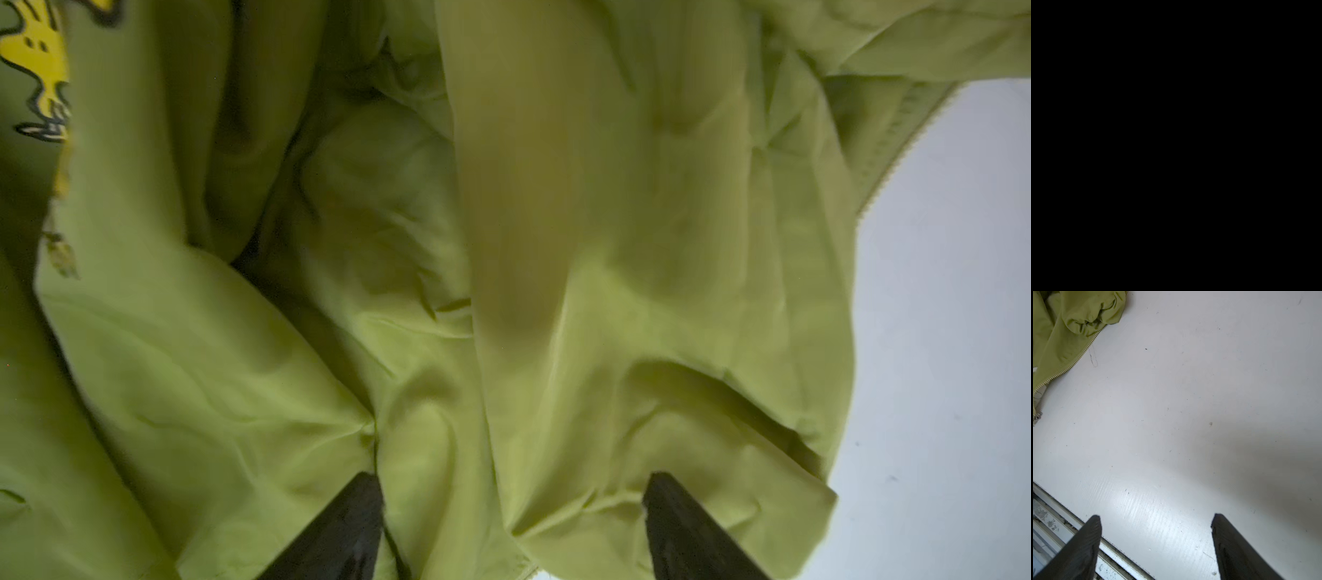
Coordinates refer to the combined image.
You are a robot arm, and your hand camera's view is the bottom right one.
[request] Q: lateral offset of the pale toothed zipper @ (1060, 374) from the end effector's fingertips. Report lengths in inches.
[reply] left by 8.7in
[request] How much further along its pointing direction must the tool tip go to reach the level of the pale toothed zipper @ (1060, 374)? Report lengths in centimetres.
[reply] 33.0cm
